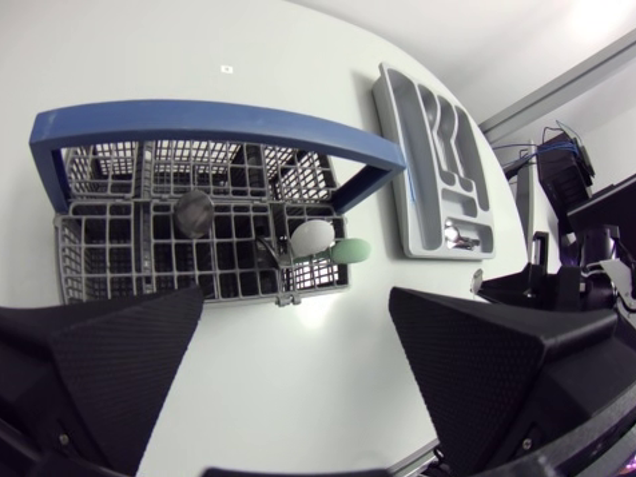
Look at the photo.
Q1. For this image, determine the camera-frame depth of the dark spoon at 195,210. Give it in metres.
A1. 0.187 m

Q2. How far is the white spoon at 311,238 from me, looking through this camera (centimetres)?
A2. 20.9 cm

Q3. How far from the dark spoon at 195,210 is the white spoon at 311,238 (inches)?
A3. 3.2 in

